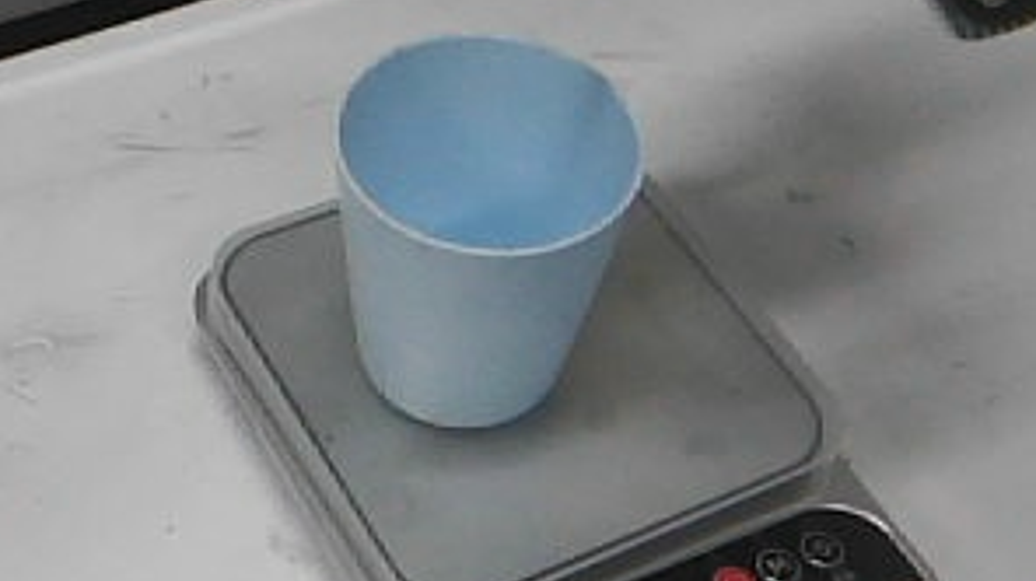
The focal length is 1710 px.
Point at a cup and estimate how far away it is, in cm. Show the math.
Location: (488, 148)
Edge pixels: (488, 40), (488, 425)
Span in pixels = 425 - 40 = 385 px
Physical span: about 9.8 cm
Depth = focal length * physical span / span in pixels = 1710 * 9.8 / 385 = 43.5 cm
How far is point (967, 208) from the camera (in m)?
0.581
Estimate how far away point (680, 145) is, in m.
0.591
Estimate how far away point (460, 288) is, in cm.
40.2
